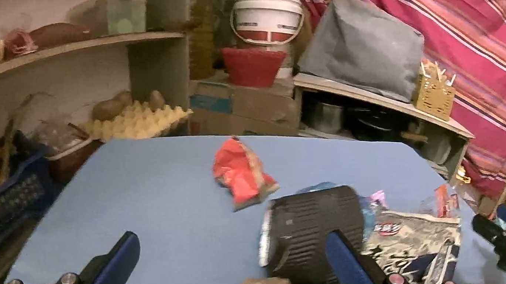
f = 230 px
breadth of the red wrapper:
5.6 cm
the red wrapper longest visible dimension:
8.6 cm
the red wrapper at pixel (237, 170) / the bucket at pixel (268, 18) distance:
77.0 cm
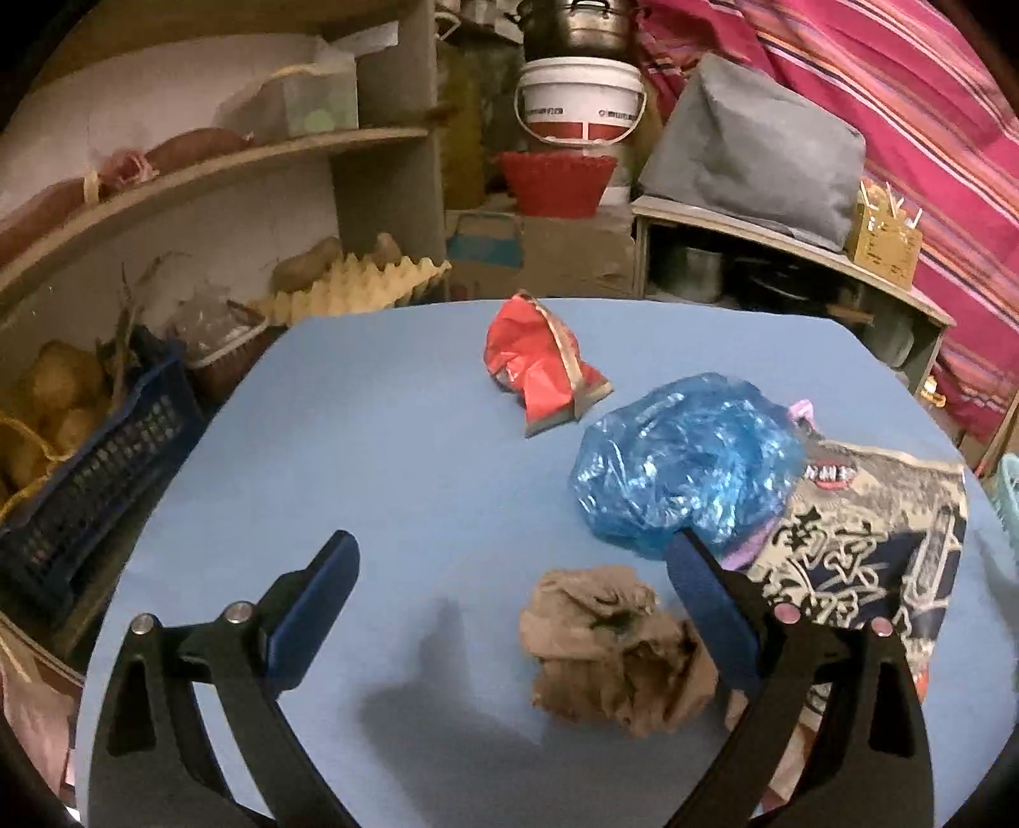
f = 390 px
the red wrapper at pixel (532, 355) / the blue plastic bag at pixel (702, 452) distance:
12.9 cm
